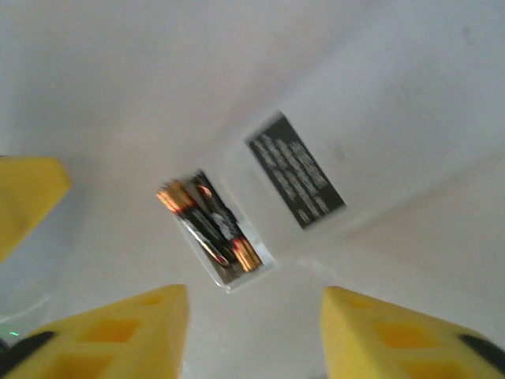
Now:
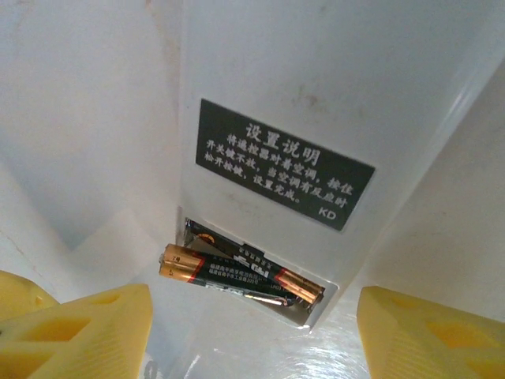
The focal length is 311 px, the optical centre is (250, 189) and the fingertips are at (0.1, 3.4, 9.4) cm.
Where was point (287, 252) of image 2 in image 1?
[261, 227]
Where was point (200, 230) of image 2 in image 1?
[202, 183]
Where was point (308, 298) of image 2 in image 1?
[246, 266]
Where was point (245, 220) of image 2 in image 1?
[249, 193]
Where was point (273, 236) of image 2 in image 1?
[261, 213]
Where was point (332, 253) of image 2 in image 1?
[288, 241]
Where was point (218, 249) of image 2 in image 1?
[204, 202]
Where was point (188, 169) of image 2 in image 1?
[236, 141]
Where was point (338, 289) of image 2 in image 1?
[274, 268]
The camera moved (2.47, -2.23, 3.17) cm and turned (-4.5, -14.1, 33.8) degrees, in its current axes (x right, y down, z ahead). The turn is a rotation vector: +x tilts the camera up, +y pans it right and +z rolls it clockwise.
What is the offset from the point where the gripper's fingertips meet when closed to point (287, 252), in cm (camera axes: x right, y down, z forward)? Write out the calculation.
Match in image 1: (261, 227)
Lens distortion: small
With the camera's turn undone = (261, 227) rotated by (4.5, 14.1, -33.8) degrees = (348, 169)
Disparity in y = 169 - 252 = -83 px
Pixels from centre = 169 - 189 = -20 px
Depth = (focal length * move down - pixels from centre * move ahead) / disparity = (311 * (-2.23) - (-20) * 3.17) / (-83) = (-693.53 - (-63.4)) / (-83) = -630.13 / (-83) = 7.6 cm
Right of the camera = (x - centre x) * depth / focal length = (287 - 250) * 7.6 / 311 = 0.9 cm
Down from the camera = (y - centre y) * depth / focal length = (252 - 189) * 7.6 / 311 = 1.5 cm
From the fingertips = (right, down, depth) - fingertips = (0.9, 1.5, 7.6) - (0.1, 3.4, 9.4) = (0.8, -1.9, -1.8) cm
Between the fingers? no
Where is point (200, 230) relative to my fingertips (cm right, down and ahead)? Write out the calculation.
Match in image 1: (202, 183)
Lens distortion: small
With the camera's turn undone = (202, 183) rotated by (4.5, 14.1, -33.8) degrees = (272, 166)
Disparity in x = 272 - 200 = 72 px
Pixels from centre = 272 - 250 = 22 px
Depth = (focal length * move right - pixels from centre * move ahead) / disparity = (311 * 2.47 - 22 * 3.17) / 72 = (768.17 - 69.74) / 72 = 698.43 / 72 = 9.7 cm
Right of the camera = (x - centre x) * depth / focal length = (200 - 250) * 9.7 / 311 = -1.6 cm
Down from the camera = (y - centre y) * depth / focal length = (230 - 189) * 9.7 / 311 = 1.3 cm
From the fingertips = (right, down, depth) - fingertips = (-1.6, 1.3, 9.7) - (0.1, 3.4, 9.4) = (-1.7, -2.1, 0.3) cm
Between the fingers? maybe
